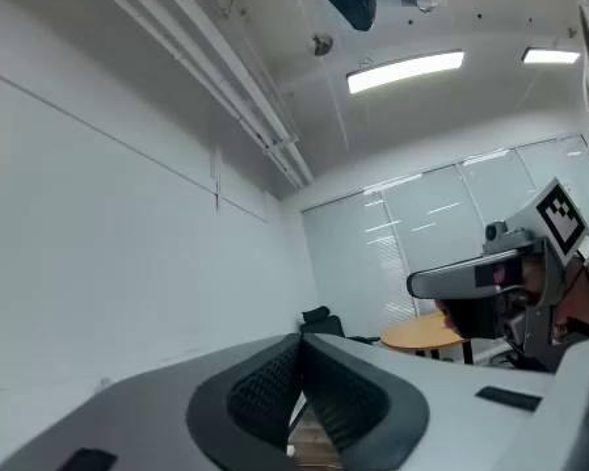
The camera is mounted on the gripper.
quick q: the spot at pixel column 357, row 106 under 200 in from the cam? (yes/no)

Yes.

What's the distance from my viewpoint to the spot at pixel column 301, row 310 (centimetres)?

~213.7 cm.

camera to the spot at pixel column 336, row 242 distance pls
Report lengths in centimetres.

~233.4 cm.

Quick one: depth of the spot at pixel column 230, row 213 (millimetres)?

~1400 mm.

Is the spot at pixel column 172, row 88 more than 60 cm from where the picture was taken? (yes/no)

Yes.

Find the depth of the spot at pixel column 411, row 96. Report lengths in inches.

~83.8 in.

